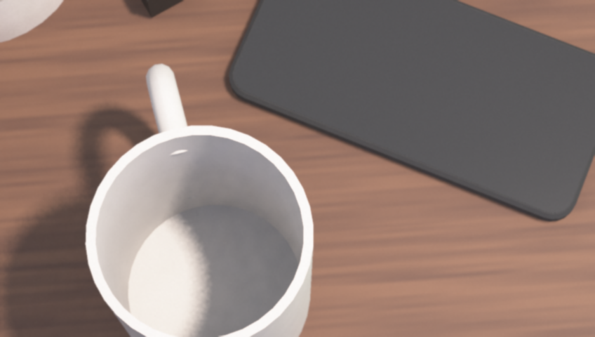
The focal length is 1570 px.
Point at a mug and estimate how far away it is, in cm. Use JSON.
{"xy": [201, 232], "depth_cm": 61.0}
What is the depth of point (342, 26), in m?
0.626
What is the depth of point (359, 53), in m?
0.624
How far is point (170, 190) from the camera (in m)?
0.575
